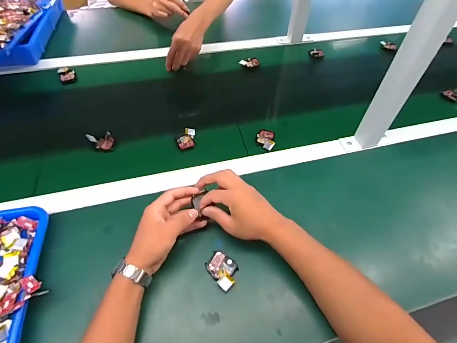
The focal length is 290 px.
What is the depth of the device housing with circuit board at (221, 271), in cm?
46.0
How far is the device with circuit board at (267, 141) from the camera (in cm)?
64.3
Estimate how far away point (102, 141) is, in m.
0.592
